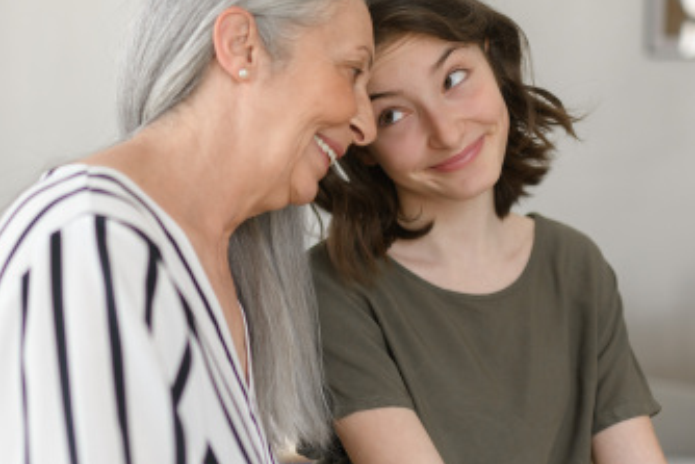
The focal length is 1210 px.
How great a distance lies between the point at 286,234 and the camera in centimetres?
128

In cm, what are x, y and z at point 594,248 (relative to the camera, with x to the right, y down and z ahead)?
(28, 2, 142)

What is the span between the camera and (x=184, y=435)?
0.79 m

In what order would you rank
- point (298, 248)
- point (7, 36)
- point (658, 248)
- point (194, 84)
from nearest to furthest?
point (194, 84)
point (298, 248)
point (7, 36)
point (658, 248)

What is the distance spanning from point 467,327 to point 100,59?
2966 millimetres

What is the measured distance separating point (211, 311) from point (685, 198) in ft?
13.3

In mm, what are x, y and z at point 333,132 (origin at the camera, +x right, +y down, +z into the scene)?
(-13, -90, 1101)

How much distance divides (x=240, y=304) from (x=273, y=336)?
0.16 ft

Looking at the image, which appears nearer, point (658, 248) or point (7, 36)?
point (7, 36)

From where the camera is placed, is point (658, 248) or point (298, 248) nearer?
point (298, 248)

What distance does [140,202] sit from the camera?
0.88 metres

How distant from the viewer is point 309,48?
1040 millimetres

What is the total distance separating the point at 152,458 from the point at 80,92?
341 centimetres

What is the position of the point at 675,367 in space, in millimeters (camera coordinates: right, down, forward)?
(1246, 519, 4746)

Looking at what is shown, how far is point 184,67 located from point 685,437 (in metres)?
2.97

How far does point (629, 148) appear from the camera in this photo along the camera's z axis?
183 inches

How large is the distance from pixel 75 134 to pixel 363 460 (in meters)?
3.01

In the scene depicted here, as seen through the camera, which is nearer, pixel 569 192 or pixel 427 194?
pixel 427 194

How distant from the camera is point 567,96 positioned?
4609 millimetres

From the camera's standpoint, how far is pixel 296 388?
1222mm

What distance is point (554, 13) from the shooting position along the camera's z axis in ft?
14.9

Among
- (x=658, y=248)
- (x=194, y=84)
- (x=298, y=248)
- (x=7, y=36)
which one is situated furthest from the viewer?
(x=658, y=248)

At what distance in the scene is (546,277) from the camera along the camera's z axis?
1.39 m
